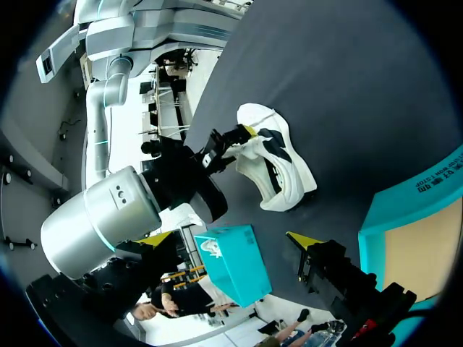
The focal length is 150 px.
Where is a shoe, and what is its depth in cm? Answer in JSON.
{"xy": [278, 163], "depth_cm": 27.6}
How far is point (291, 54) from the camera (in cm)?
24.9
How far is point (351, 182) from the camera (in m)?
0.22
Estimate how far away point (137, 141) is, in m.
3.18
